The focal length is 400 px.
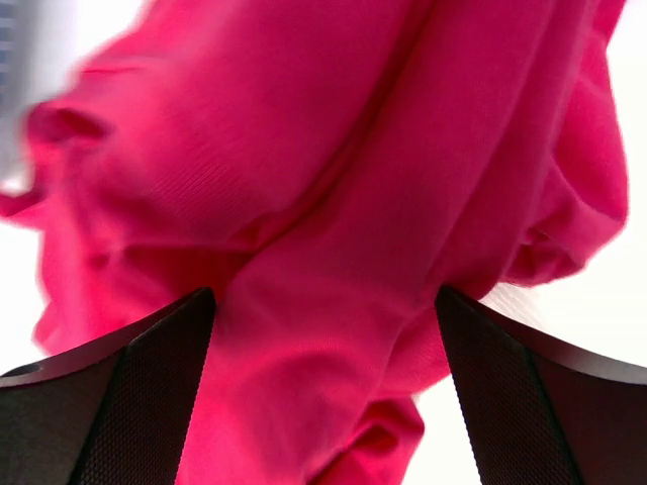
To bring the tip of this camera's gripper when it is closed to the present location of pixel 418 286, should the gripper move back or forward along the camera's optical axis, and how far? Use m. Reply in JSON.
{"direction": "back", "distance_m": 0.022}

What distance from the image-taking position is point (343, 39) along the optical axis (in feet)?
0.33

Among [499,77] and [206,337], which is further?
[206,337]

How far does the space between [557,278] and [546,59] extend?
75 millimetres

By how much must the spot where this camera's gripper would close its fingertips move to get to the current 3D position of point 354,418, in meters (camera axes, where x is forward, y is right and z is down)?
(0.006, 0.012, 0.048)

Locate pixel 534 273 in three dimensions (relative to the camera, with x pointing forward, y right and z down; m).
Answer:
(0.138, 0.072, 0.009)

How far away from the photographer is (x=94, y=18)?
0.620 ft

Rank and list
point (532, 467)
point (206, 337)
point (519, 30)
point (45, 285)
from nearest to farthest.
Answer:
point (532, 467) < point (519, 30) < point (206, 337) < point (45, 285)

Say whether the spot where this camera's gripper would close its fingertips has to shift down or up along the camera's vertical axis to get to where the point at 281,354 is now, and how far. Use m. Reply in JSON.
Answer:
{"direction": "down", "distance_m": 0.019}

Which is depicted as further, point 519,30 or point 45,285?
point 45,285

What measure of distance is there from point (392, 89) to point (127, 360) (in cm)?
9.8

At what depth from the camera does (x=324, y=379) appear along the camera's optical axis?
0.14 metres

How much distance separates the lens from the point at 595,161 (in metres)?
0.12

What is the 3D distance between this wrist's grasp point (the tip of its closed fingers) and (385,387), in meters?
0.04

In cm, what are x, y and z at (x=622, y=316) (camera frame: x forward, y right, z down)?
(16.3, 12.3, 2.9)

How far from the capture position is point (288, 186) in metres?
0.11

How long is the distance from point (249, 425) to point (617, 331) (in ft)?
0.51

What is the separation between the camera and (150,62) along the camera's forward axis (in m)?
0.11

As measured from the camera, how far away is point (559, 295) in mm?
167

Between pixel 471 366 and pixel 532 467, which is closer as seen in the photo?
pixel 532 467

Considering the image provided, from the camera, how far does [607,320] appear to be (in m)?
0.17

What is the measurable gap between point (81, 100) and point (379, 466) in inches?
7.35

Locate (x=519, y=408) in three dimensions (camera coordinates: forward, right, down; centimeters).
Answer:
(8.7, 4.3, 3.6)

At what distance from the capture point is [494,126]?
0.11 m

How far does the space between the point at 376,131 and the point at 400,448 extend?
0.14 metres

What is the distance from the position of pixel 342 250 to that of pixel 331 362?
0.04 meters

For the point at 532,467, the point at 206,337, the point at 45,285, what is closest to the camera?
the point at 532,467
